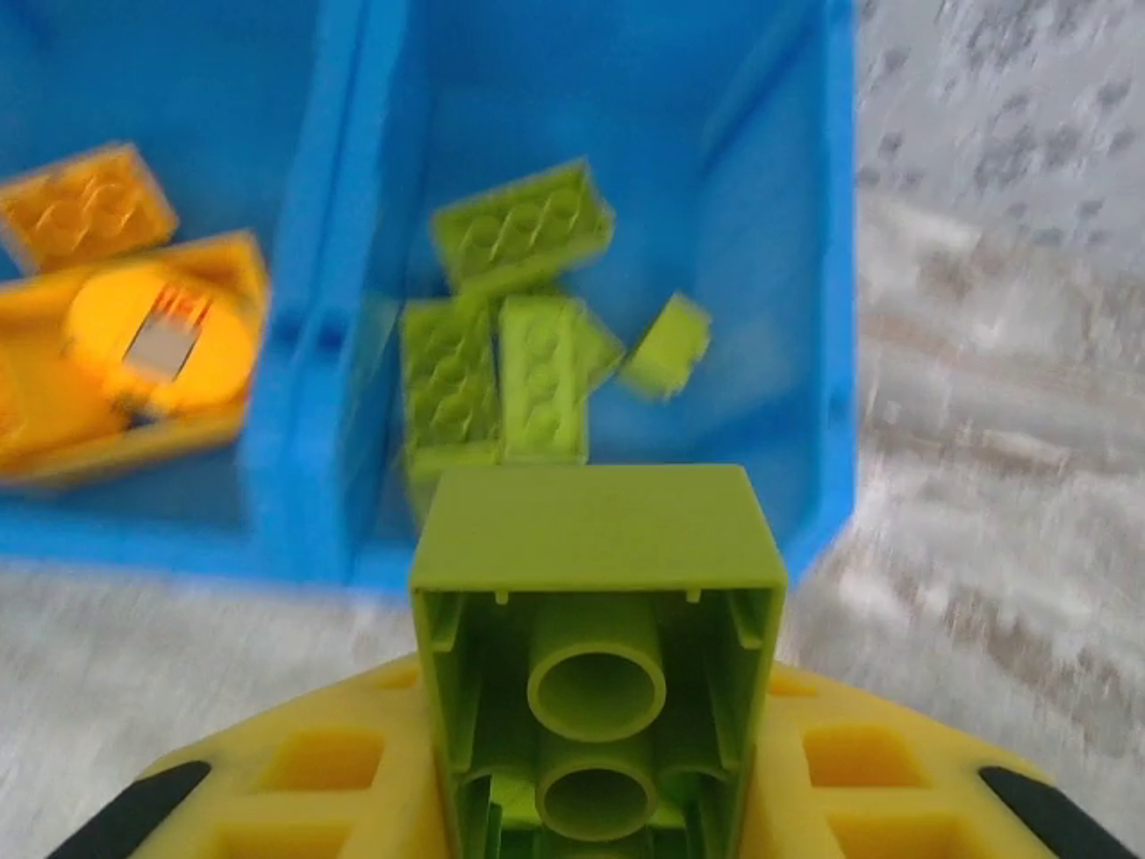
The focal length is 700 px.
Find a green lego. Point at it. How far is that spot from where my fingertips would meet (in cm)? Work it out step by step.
Where the fingertips would meet: at (591, 694), depth ≈ 9.3 cm
Green lego: at (598, 603), depth ≈ 6.5 cm
Ahead = object depth - fingertip depth = 6.5 - 9.3 = -2.8 cm
Right of the fingertips ≈ 0.0 cm
Down from the fingertips ≈ -1.9 cm
Total distance = √(ahead² + right² + down²) = √((-2.8)² + 0.0² + (-1.9)²) = 3.4 cm
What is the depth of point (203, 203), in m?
0.283
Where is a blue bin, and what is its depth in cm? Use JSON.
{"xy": [705, 108], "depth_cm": 31.1}
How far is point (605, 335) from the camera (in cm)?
29.5
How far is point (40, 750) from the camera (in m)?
0.243
